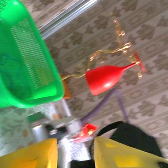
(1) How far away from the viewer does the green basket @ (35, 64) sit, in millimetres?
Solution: 544 mm
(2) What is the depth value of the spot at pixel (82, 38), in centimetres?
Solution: 77 cm
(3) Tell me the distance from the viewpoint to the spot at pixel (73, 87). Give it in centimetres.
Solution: 78 cm
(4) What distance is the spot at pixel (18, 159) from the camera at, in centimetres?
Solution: 7 cm
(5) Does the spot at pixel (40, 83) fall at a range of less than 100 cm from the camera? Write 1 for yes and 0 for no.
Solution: 1
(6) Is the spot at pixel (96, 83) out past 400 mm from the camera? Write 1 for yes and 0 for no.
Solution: 1
